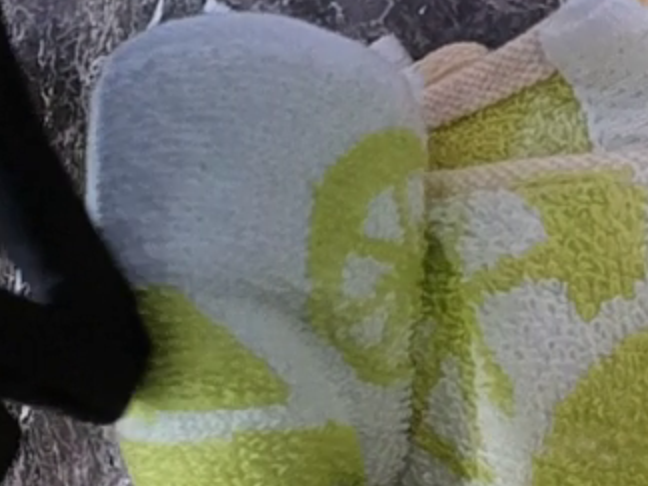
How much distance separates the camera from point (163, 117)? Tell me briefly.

Seen from the camera, point (163, 117) lies at a depth of 0.079m.

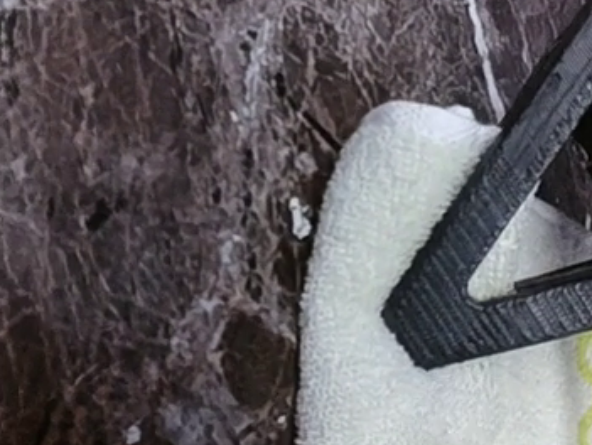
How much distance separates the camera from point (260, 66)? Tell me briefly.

Seen from the camera, point (260, 66) lies at a depth of 0.115m.

